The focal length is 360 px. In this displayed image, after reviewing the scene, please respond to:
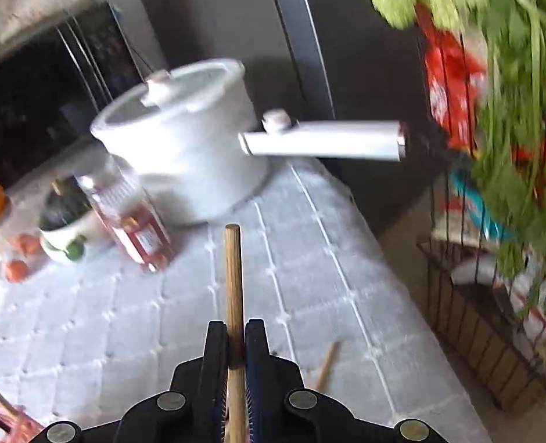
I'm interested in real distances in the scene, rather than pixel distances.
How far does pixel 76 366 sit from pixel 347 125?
42.8 centimetres

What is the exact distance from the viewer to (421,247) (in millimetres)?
500

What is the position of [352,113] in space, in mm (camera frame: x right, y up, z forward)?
(143, 191, 602)

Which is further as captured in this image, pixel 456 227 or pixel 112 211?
pixel 456 227

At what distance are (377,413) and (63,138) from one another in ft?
2.210

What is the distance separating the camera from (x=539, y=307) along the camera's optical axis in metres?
0.289

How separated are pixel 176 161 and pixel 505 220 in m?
0.358

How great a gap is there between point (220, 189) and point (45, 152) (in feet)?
1.275

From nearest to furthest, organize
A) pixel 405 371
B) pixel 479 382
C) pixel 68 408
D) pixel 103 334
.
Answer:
1. pixel 405 371
2. pixel 68 408
3. pixel 103 334
4. pixel 479 382

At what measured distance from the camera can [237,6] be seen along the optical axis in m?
0.573

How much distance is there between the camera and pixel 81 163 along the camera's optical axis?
64.0 centimetres

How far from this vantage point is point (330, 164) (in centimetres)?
64.6

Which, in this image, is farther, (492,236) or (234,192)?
(234,192)

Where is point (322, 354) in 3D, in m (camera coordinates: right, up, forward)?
(0.046, -0.120, 0.307)

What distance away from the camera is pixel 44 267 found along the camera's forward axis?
519mm

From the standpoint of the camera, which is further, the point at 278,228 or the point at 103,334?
the point at 278,228

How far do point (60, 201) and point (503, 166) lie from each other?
55.1cm

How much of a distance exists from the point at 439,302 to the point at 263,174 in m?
0.340

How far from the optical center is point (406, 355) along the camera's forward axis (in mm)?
282

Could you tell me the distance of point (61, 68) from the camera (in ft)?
1.740

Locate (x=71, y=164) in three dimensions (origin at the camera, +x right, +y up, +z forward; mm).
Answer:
(-398, 120, 627)

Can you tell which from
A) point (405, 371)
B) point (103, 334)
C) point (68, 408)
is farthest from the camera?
point (103, 334)

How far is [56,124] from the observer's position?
57.1 cm
